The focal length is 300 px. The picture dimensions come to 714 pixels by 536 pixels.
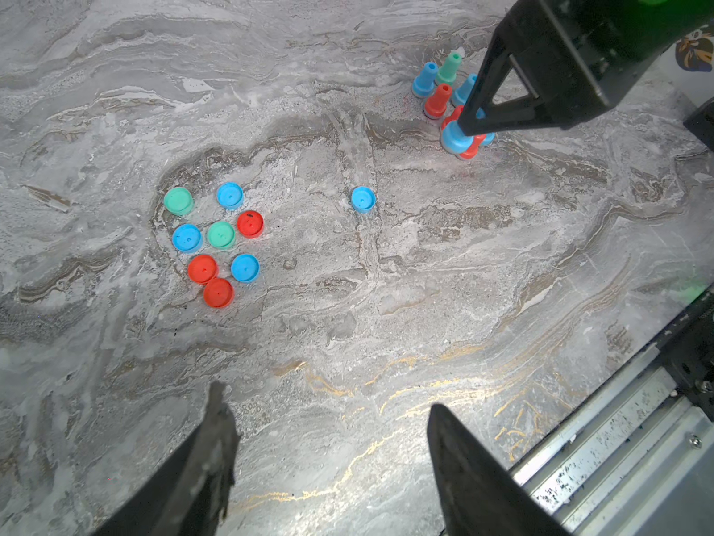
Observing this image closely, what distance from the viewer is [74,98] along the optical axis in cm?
29.5

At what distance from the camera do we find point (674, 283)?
14.86 inches

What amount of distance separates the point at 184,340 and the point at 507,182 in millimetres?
386

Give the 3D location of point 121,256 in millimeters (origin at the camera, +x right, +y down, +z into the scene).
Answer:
(-222, -10, 264)

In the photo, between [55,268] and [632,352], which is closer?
[55,268]

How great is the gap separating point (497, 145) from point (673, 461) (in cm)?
34.1

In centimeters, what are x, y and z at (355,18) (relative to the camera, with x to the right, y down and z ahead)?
(-0.3, -32.4, 40.1)

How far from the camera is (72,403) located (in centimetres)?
22.9

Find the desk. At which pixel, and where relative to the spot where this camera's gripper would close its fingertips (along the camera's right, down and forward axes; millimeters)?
(48, 370), offset (-247, 34, 133)

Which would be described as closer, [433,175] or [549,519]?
[549,519]

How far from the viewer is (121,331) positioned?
0.818 feet

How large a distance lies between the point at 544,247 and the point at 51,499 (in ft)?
1.627

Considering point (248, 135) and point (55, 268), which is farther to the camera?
point (248, 135)

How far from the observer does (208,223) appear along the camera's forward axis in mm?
290

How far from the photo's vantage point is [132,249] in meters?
0.268

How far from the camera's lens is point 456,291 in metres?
0.323

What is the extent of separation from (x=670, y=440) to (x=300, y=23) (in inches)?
23.40

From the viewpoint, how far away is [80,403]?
0.756ft
